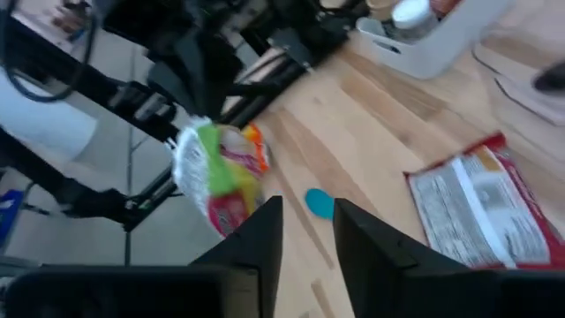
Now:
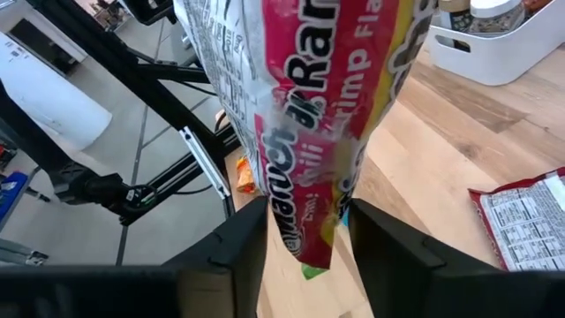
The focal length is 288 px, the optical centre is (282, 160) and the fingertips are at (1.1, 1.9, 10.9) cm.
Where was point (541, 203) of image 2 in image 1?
[448, 181]
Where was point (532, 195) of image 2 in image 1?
[443, 174]
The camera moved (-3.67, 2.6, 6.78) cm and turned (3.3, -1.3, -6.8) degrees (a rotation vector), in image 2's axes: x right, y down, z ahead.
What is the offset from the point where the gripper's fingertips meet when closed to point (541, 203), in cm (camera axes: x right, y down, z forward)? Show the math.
Match in image 1: (448, 181)
Lens distortion: small
With the camera's turn undone = (448, 181) rotated by (-3.3, 1.3, 6.8) degrees = (453, 219)
Shift in x = 453 - 541 = -88 px
Pixels from centre = 453 - 282 = 171 px
Depth = (focal length * move right - pixels from centre * move ahead) / shift = (288 * (-3.67) - 171 * 6.78) / (-88) = (-1056.96 - 1159.38) / (-88) = -2216.34 / (-88) = 25.2 cm
Right of the camera ≈ 22.9 cm
Down from the camera ≈ 3.8 cm
Offset = (right, down, depth) - fingertips = (22.9, 3.8, 25.2) - (1.1, 1.9, 10.9) = (21.8, 1.9, 14.3) cm
Between the fingers? no
